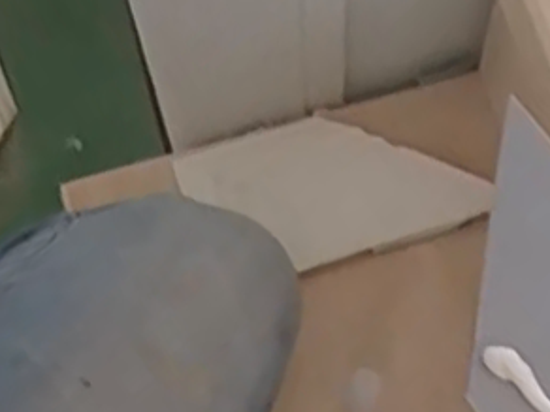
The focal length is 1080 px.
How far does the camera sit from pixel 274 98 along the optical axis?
0.694 meters

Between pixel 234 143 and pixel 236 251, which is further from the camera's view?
pixel 234 143

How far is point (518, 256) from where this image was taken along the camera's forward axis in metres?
0.456

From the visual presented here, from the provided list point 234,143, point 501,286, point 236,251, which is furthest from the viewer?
point 234,143

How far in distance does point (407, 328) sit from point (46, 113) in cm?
56.4

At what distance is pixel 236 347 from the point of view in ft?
1.647

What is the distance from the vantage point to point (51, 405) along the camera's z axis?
1.511 feet

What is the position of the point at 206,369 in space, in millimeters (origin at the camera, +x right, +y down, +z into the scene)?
(-32, 75, 489)

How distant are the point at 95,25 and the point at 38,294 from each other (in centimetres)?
59.1

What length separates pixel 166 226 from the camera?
1.714 feet

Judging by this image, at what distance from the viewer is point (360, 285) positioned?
645 millimetres

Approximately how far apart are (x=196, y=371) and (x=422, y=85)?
0.983 ft

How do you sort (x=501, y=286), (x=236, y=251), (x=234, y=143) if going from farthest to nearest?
1. (x=234, y=143)
2. (x=236, y=251)
3. (x=501, y=286)

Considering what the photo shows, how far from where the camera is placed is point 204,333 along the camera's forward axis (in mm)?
491

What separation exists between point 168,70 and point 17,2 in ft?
1.691

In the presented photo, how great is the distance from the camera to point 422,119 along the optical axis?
2.259ft

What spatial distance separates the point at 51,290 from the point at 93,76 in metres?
0.588

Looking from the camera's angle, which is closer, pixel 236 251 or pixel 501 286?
pixel 501 286

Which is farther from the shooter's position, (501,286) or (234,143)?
(234,143)

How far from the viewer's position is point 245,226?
1.783 feet

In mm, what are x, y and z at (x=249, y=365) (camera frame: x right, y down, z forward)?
(-12, 77, 513)

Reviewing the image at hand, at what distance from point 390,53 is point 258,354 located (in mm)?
249

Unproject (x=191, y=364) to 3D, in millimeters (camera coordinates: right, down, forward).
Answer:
(-38, 72, 485)
